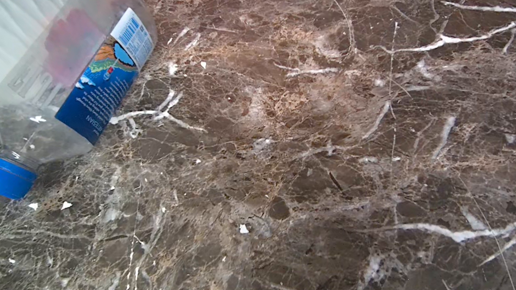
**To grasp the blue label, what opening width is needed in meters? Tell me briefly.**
About 0.039 metres.

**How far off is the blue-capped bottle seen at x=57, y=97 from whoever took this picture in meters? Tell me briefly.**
About 0.221 metres.

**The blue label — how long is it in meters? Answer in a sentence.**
It's 0.102 metres long.

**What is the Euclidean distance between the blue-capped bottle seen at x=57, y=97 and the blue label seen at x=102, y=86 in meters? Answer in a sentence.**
My estimate is 0.033 metres.

